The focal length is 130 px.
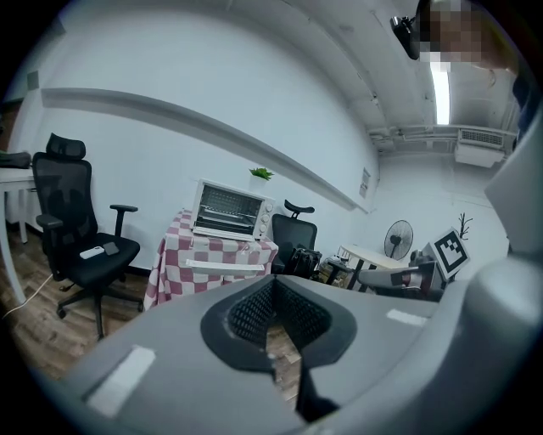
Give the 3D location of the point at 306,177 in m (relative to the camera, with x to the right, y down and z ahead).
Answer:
(0.424, -0.495, 1.563)

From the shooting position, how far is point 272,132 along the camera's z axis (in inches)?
41.97

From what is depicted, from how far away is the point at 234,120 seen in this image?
2.870 feet

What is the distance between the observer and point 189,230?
581mm

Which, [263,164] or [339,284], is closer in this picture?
[263,164]

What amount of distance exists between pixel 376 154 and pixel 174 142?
3693 millimetres

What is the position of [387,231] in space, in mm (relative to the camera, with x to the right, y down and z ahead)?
(2429, 332, 2193)

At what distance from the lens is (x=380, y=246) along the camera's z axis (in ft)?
7.390

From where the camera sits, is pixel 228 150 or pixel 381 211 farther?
pixel 381 211

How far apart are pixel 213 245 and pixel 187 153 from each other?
0.845m

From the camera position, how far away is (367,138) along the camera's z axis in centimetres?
205.5

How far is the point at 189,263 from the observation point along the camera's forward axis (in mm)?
404

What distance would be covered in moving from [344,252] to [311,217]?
1.288 metres

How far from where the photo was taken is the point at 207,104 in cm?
73.8

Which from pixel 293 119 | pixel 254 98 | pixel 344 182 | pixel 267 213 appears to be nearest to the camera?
pixel 267 213

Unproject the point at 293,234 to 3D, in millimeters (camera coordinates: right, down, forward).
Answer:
(212, 186, 1295)

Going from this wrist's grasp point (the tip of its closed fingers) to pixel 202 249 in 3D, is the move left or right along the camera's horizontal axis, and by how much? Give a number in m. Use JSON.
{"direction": "left", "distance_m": 0.332}

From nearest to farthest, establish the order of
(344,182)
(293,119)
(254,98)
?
(254,98) < (293,119) < (344,182)

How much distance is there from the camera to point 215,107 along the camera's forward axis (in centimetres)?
77.7

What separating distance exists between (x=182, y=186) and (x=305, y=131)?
4.412 ft

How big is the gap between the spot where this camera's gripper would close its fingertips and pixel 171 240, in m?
0.561

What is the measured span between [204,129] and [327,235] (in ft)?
7.143

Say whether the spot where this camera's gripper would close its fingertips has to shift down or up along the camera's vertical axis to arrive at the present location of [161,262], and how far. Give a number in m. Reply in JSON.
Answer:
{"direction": "down", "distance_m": 0.149}

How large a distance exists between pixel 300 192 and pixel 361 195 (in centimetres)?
150.5

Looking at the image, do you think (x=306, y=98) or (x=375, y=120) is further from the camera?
(x=375, y=120)

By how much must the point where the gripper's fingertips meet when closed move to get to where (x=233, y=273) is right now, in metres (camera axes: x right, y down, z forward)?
(-0.174, 0.186, 0.388)

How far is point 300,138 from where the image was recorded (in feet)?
4.061
